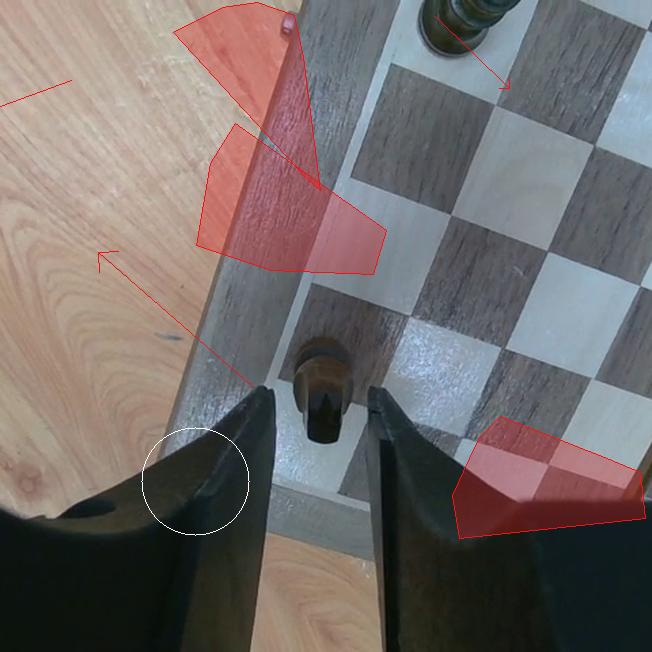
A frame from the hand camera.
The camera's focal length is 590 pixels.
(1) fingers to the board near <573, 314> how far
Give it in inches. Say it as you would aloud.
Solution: Three inches
